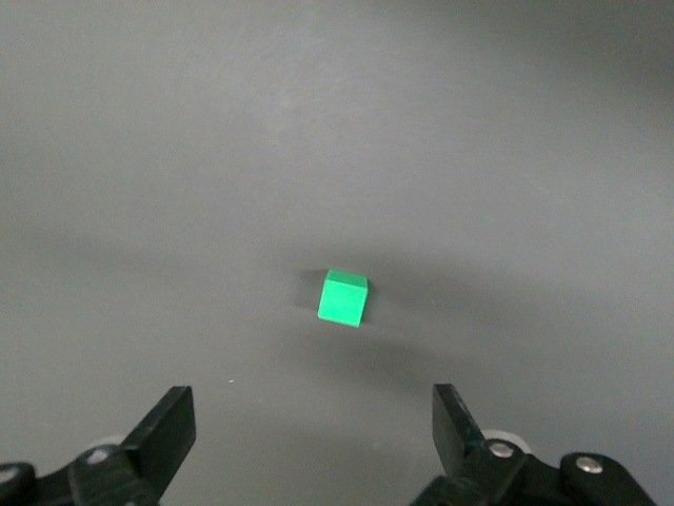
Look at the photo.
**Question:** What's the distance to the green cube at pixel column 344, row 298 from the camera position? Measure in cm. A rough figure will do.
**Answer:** 34

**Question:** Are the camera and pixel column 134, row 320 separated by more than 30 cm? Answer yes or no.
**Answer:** Yes.

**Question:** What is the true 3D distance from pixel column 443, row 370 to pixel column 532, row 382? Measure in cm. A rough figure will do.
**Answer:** 9

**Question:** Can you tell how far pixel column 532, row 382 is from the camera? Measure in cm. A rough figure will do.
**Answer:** 39

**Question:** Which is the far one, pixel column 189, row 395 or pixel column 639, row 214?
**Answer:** pixel column 639, row 214

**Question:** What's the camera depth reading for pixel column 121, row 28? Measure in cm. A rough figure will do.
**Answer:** 33

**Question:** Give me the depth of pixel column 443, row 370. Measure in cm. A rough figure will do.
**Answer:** 39

